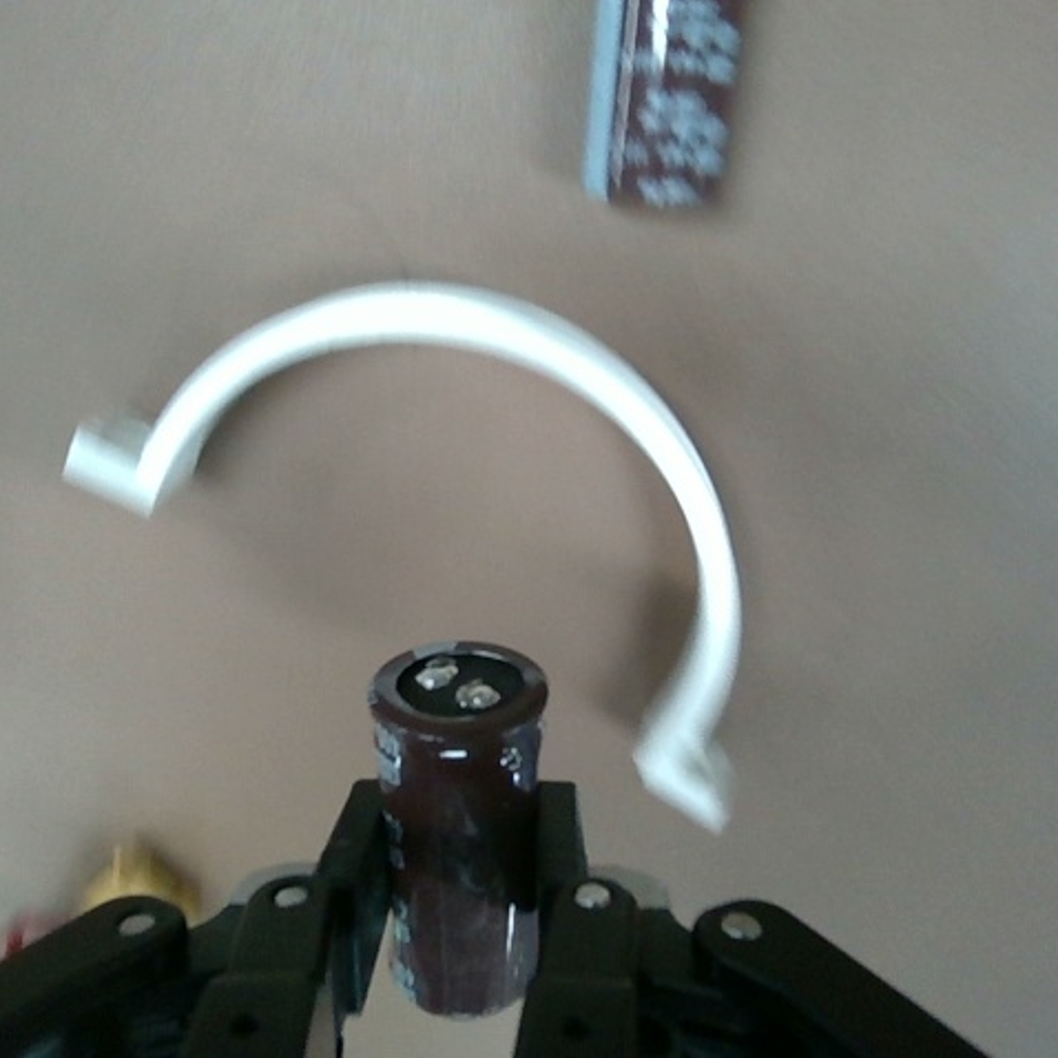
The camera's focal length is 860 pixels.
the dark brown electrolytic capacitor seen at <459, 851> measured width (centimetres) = 2.5
